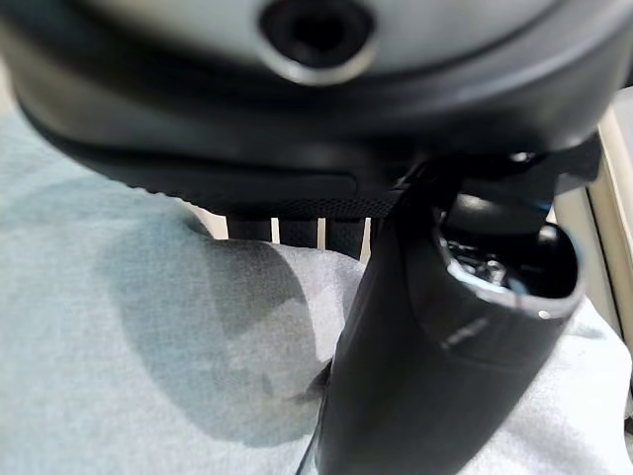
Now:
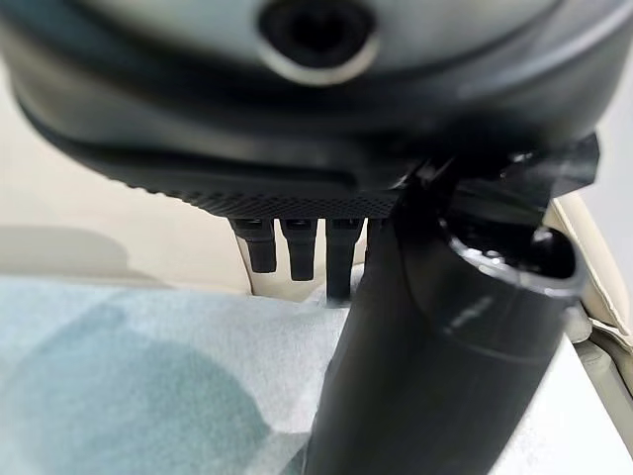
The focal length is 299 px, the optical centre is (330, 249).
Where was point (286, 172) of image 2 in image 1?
on the gripper
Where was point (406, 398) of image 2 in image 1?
on the gripper
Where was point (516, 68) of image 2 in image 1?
on the gripper
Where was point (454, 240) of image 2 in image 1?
on the gripper
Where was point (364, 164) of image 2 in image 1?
on the gripper
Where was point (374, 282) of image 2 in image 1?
on the gripper
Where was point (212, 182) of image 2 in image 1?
on the gripper
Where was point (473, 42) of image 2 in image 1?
on the gripper
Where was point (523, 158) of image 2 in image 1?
on the gripper
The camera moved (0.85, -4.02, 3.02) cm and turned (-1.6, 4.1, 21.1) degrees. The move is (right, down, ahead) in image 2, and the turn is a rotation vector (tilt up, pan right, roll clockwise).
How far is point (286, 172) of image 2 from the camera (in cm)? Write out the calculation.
Same point in image 1: it moves with the camera, so can't triangulate
Depth by eye ≈ 6.0 cm
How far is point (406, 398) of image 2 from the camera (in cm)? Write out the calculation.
Same point in image 1: it moves with the camera, so can't triangulate
Depth by eye ≈ 6.6 cm
